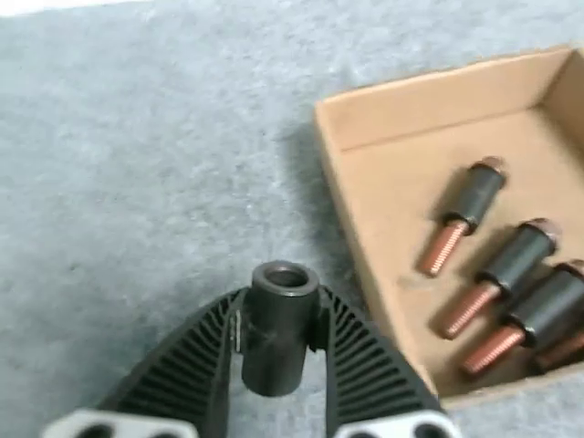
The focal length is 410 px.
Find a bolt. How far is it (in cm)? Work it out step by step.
Position in the image: (463, 216)
Edges: (449, 208), (478, 225)
Size in pixels = sqrt((478 - 449)^2 + (225 - 208)^2) = 34 px
Actual size ≈ 1.6 cm
Distance = focal length * actual size / size in pixels = 410 * 1.6 / 34 = 19.3 cm
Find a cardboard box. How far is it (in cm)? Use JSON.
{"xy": [400, 139], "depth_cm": 24.7}
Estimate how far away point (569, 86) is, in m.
0.232
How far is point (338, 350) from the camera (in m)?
0.098
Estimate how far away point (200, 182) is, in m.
0.243
